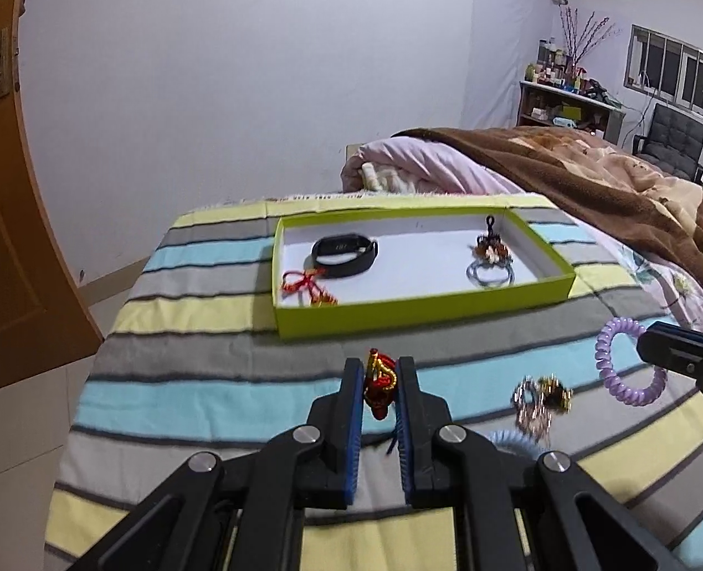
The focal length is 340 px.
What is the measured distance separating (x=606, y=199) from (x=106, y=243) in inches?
60.82

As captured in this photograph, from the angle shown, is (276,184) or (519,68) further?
(519,68)

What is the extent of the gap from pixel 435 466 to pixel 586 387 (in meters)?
0.22

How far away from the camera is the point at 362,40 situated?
3.859ft

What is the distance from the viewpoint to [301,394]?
0.738 ft

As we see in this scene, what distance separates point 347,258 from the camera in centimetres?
35.2

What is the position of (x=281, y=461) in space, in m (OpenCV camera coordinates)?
(-0.016, 0.038, 0.066)

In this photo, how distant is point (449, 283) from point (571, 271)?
127mm

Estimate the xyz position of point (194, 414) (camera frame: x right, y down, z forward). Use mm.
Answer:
(-109, 88, 206)

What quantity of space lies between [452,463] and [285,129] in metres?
1.37

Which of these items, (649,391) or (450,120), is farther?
(450,120)

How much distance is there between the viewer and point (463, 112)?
1.75 metres

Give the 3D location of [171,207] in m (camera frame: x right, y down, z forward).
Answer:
(-0.678, -0.286, 1.126)

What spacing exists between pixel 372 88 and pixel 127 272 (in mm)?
1283

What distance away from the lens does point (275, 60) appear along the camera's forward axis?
41.32 inches

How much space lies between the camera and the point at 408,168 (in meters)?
0.70

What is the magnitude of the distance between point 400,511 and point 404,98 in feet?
5.52

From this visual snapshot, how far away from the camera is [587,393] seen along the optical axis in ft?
0.69

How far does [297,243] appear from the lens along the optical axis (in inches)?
14.82

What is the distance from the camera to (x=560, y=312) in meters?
0.28

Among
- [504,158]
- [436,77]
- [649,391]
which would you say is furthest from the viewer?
[436,77]

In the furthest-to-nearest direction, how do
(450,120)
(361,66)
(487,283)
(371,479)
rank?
(450,120) > (361,66) > (487,283) > (371,479)

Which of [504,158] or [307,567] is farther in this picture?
[504,158]
